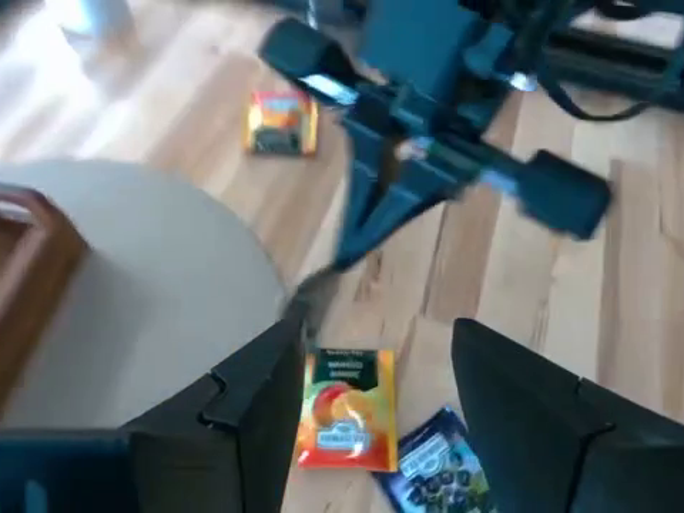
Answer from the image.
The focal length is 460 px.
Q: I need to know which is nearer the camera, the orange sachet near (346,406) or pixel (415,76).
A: pixel (415,76)
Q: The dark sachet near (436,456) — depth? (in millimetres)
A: 281
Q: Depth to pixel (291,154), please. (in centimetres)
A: 41
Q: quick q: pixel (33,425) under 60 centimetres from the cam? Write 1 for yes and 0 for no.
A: 1
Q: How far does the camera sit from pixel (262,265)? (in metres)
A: 0.35
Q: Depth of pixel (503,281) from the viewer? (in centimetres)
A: 35
